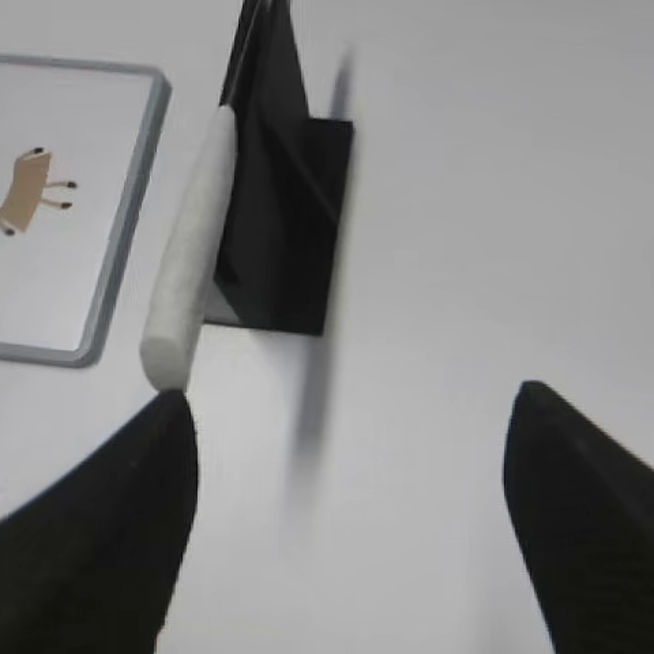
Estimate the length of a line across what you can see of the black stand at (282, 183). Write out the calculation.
Actual size ≈ 16.4 cm
Edge pixels: (270, 329), (294, 43)
Apparent size = √((294 − 270)² + (329 − 43)²) = 287 px
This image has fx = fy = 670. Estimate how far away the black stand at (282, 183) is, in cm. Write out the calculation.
Depth = focal length × actual size ÷ apparent size = 670 × 16.4 ÷ 287 = 38.3 cm
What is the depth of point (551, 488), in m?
0.101
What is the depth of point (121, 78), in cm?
46.5
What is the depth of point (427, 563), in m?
0.354
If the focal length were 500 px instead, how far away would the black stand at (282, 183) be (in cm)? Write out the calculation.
Depth = focal length × actual size ÷ apparent size = 500 × 16.4 ÷ 287 = 28.6 cm
